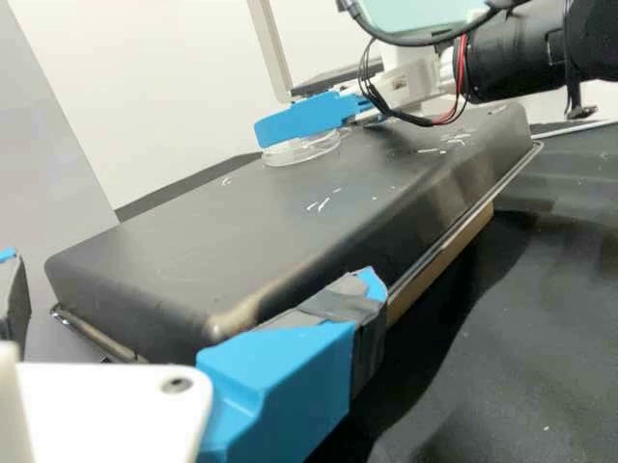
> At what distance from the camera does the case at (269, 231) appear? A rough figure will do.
26 cm, roughly.
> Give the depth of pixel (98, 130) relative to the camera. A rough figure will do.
It's about 105 cm away.
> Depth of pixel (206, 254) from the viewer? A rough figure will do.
That's 25 cm.
